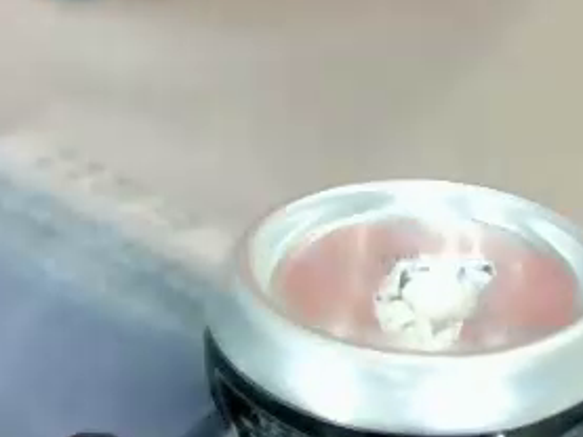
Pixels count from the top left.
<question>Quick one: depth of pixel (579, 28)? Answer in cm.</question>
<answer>~40.2 cm</answer>
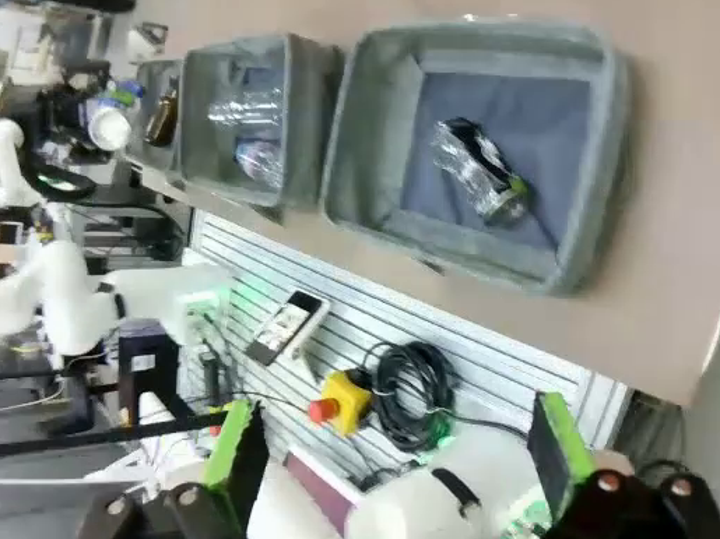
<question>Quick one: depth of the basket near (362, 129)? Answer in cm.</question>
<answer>~55.1 cm</answer>
